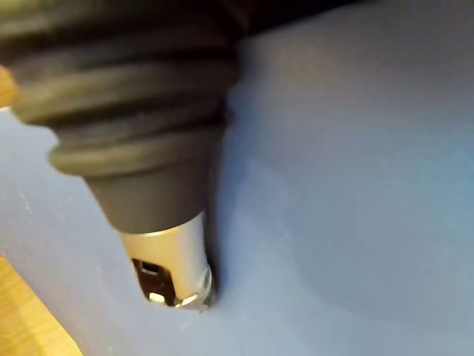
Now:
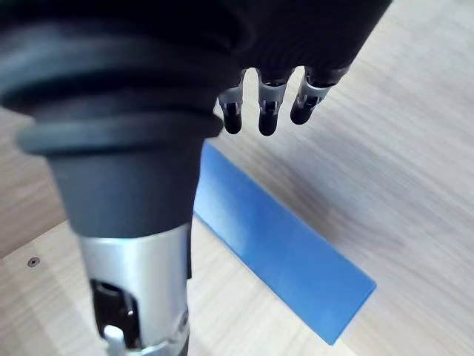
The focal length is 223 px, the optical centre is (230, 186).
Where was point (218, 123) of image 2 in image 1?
on the gripper
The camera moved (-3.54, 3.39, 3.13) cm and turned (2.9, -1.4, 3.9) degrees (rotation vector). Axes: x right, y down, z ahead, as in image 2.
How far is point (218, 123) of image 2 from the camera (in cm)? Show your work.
Same point in image 1: it moves with the camera, so can't triangulate
Estimated depth ≈ 6.2 cm
